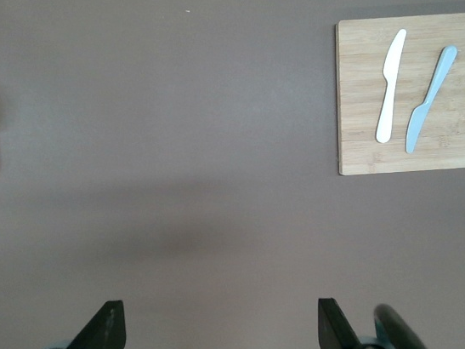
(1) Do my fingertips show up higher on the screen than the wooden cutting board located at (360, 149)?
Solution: no
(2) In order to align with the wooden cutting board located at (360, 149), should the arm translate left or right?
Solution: right
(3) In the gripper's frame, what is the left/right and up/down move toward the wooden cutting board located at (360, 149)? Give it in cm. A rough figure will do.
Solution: 20 centimeters to the right, then 7 centimeters up
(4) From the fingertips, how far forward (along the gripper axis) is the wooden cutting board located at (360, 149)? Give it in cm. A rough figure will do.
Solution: 37 centimeters
